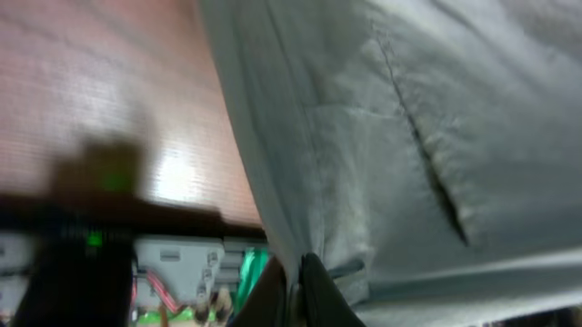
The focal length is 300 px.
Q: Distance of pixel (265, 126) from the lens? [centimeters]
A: about 22.6 cm
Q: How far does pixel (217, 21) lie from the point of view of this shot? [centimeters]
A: about 20.4 cm
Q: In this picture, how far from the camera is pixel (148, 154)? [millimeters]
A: about 230 mm
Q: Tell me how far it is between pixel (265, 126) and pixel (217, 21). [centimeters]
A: about 8.0 cm
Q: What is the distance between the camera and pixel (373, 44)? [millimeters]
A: about 248 mm
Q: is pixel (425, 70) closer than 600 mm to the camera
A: yes
